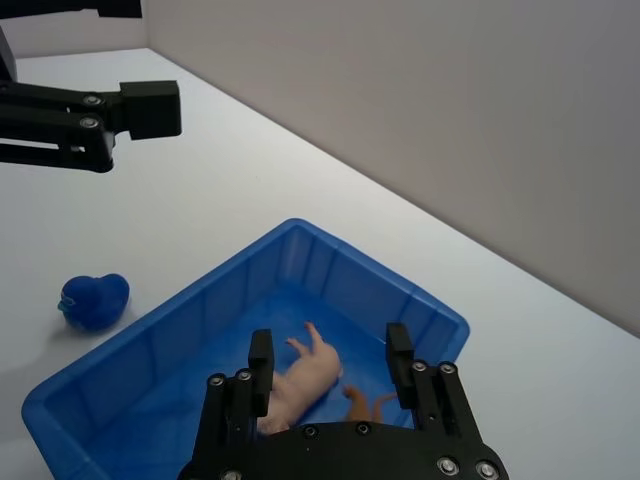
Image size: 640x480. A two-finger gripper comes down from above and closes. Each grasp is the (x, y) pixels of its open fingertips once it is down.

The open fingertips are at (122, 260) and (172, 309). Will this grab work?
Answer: No

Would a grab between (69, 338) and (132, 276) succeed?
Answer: Yes

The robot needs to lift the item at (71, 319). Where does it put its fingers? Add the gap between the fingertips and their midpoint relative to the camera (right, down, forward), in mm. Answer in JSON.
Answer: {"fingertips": [[48, 294], [152, 309]], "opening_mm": 83, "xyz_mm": [-177, 51, 321]}

